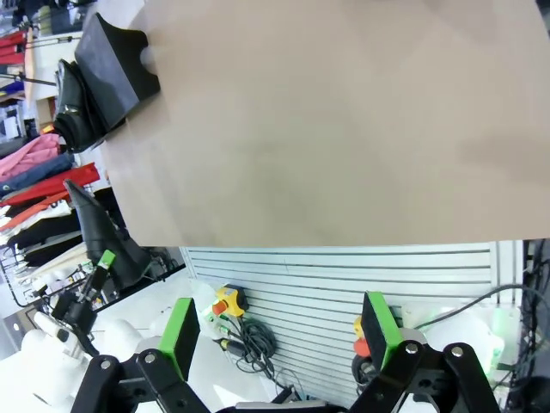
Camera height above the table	36.1 cm.
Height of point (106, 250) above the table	21.4 cm.
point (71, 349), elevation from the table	37.6 cm.
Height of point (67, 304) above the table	33.8 cm.
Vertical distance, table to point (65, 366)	40.9 cm.
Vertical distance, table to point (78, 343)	35.7 cm.
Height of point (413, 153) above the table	0.0 cm.
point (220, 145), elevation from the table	0.0 cm.
